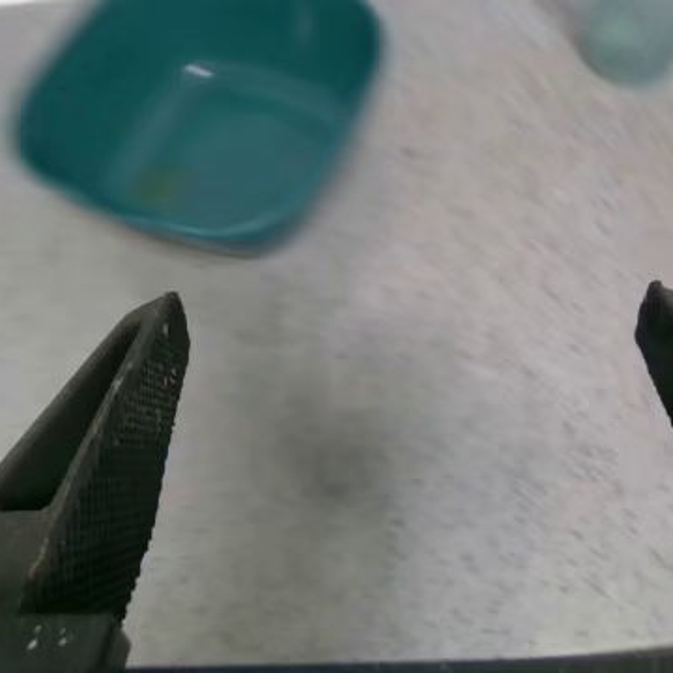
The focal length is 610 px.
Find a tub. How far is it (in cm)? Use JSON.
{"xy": [197, 122], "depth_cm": 46.5}
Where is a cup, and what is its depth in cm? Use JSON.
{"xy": [640, 38], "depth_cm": 45.3}
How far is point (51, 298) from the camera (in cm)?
41.6
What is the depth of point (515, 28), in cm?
48.1
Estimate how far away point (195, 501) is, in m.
0.35
